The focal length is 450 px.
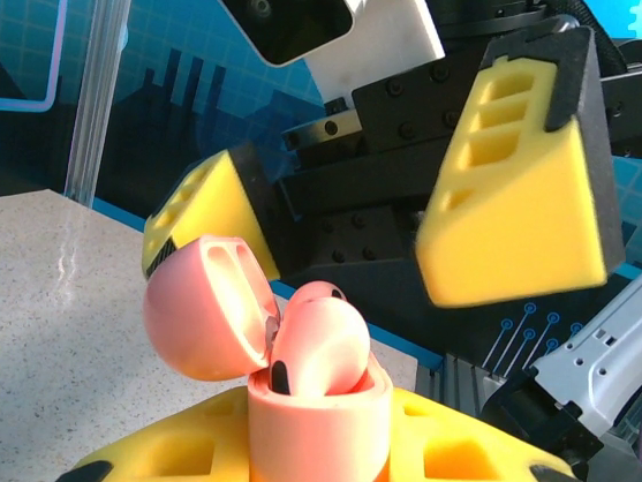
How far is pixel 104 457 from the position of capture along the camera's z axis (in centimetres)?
6.1

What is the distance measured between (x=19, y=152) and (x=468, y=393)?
787 mm

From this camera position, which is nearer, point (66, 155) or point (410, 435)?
point (410, 435)

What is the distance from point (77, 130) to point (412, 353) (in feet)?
2.285

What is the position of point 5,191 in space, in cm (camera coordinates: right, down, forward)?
(-50.7, -7.9, 70.5)

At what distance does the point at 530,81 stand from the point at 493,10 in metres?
0.104

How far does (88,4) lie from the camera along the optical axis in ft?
2.355

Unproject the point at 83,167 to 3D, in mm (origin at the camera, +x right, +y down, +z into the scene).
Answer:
(-436, -134, 814)

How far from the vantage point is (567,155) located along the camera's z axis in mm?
82

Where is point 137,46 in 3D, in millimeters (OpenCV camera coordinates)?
(-312, -331, 761)

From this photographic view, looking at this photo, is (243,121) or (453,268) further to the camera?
(243,121)

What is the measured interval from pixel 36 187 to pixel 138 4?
35.6 cm

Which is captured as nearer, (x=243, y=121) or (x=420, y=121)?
(x=420, y=121)

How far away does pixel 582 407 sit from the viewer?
356 mm

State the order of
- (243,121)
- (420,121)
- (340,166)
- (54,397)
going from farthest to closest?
(243,121)
(54,397)
(340,166)
(420,121)

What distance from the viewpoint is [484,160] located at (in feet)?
0.320

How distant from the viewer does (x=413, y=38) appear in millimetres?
146

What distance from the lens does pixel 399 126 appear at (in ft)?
0.516

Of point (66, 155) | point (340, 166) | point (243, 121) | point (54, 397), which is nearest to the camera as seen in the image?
point (340, 166)

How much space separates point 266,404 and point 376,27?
0.133m

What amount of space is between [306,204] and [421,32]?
0.083 meters

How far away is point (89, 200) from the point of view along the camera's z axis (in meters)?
0.839

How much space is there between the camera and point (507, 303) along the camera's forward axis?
697mm
